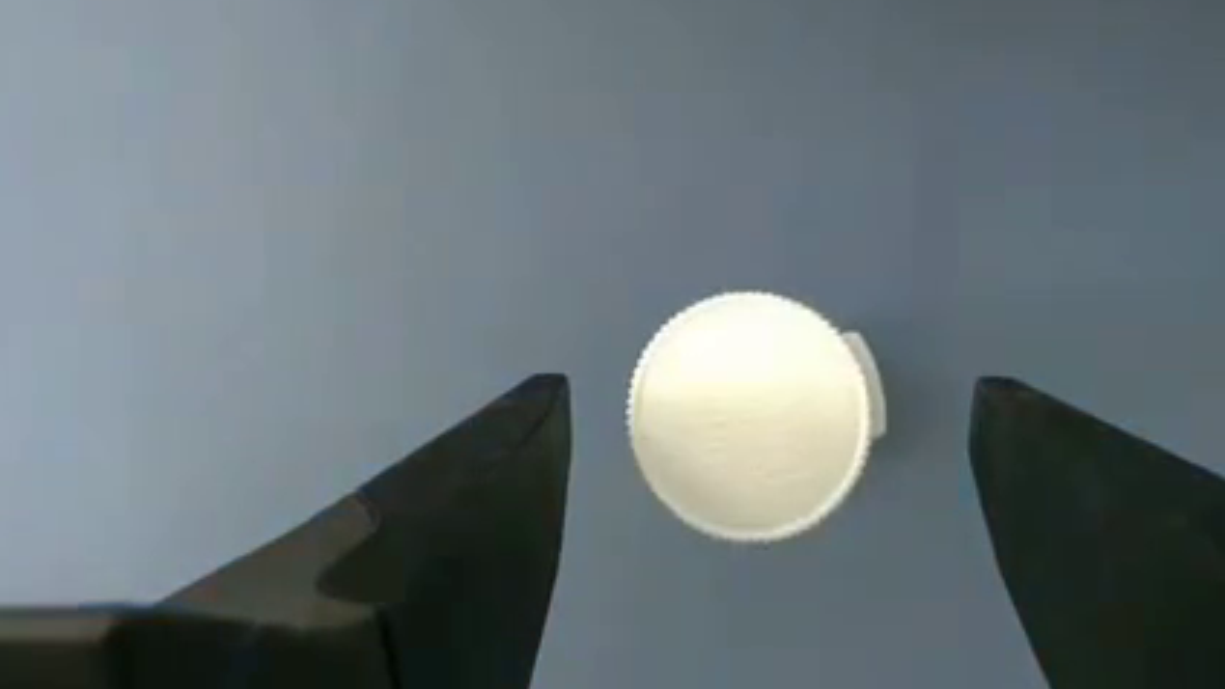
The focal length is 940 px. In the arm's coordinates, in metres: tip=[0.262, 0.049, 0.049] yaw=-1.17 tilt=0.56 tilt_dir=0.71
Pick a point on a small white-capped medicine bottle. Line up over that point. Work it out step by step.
Small white-capped medicine bottle: at (754, 418)
Going straight down, the gripper lands at: (775, 414)
Offset right in the picture ≈ 0.000 m
Offset up in the picture ≈ -0.001 m
Picture right, in the arm's axes = (cos(yaw), sin(yaw)) = (cos(-1.17), sin(-1.17)) = (0.390, -0.921)
Picture up, in the arm's axes = (-sin(yaw), cos(yaw)) = (0.921, 0.390)
Move = offset right · picture right + offset up · picture up = 0.000 · (0.390, -0.921) + (-0.001) · (0.921, 0.390) = (-0.001, 0.000) m
Target = tip + move = (0.262, 0.049) + (-0.001, 0.000) = (0.261, 0.049) m
Length of the move = √((-0.001)² + 0.000²) = 0.001 m
Lined up to begin with (within 0.02 m)? 0.001 < 0.02, so yes
